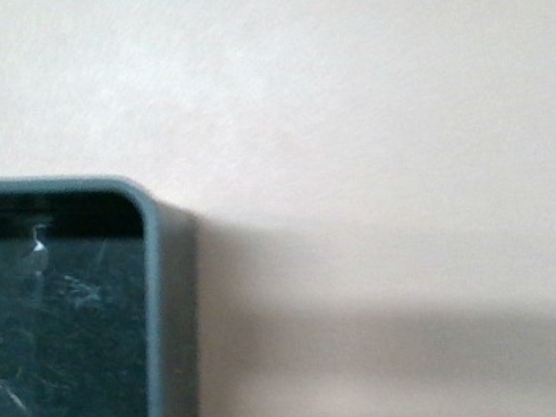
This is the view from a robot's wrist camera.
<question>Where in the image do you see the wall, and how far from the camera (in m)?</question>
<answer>[173, 368], 0.216 meters</answer>
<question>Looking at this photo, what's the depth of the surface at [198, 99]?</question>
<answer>The surface at [198, 99] appears at a camera distance of 0.278 meters.</answer>
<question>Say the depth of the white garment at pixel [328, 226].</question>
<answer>No white garment in view, so I can't say.</answer>
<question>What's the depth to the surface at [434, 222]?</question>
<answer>In this image, the depth of the surface at [434, 222] is roughly 0.272 meters.</answer>
